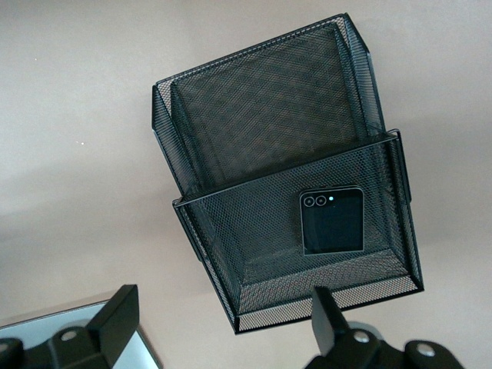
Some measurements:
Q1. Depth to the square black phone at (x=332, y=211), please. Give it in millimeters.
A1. 339 millimeters

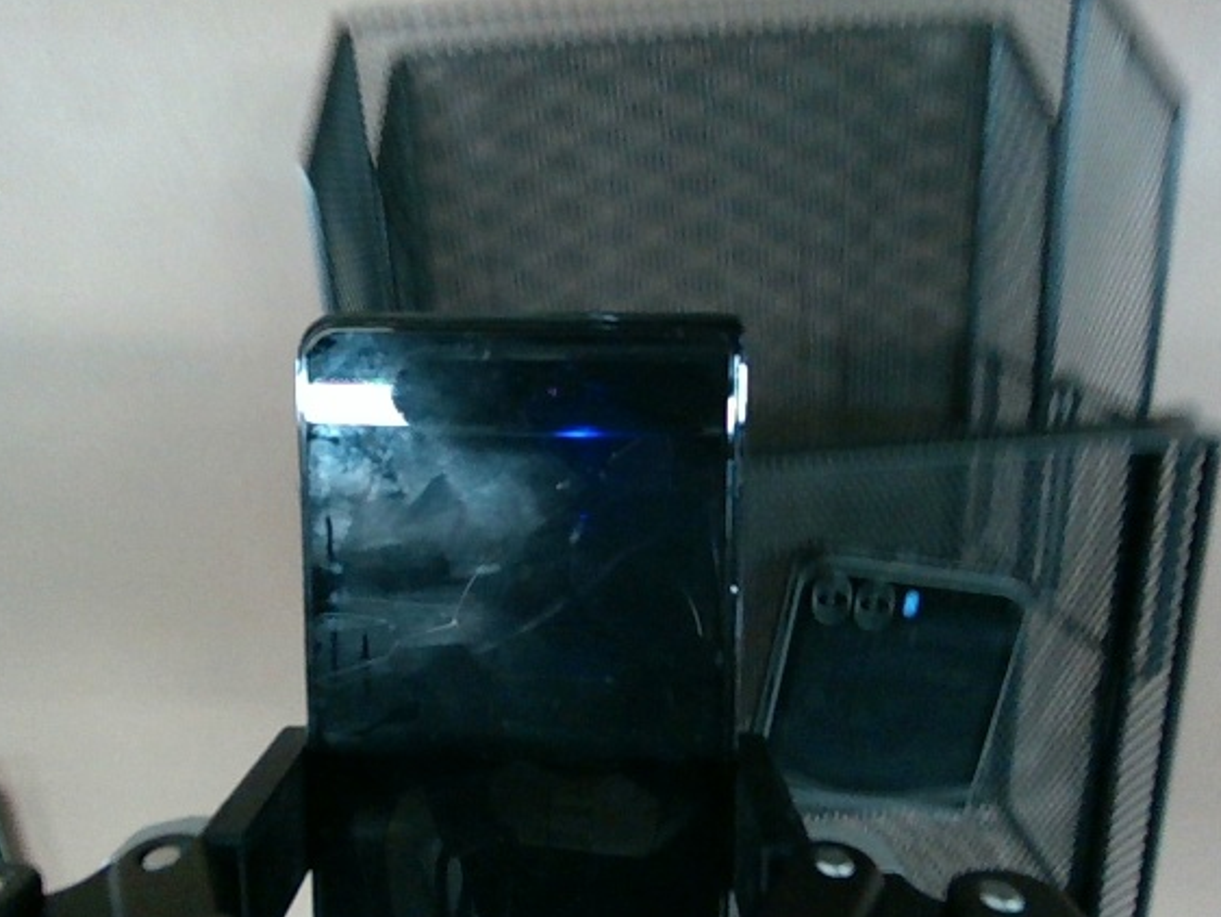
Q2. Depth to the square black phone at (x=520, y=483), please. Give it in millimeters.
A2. 133 millimeters

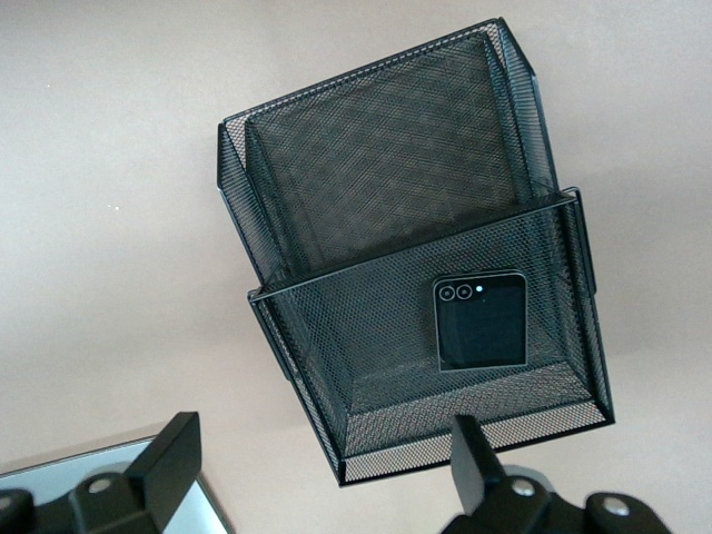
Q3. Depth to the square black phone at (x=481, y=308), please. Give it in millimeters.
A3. 335 millimeters

